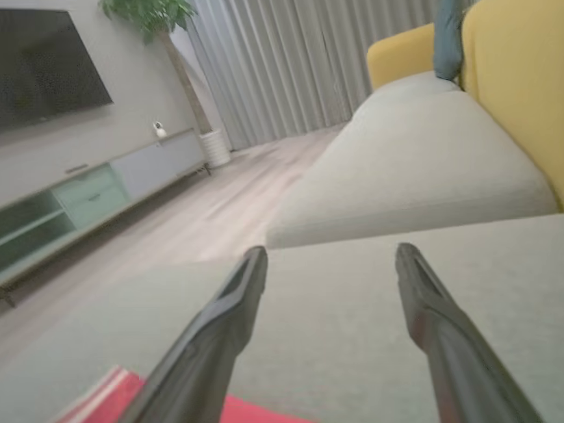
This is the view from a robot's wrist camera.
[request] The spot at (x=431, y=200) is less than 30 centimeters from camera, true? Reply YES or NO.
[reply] NO.
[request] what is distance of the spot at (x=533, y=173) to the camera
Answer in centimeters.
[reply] Close to 50.6 centimeters.
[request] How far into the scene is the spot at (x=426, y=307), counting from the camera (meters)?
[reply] 0.075 meters or so.
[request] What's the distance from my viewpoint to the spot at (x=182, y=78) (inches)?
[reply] Close to 140.1 inches.
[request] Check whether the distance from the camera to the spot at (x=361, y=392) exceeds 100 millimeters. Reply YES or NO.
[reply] YES.
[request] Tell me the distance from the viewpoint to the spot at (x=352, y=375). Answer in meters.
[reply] That's 0.228 meters.
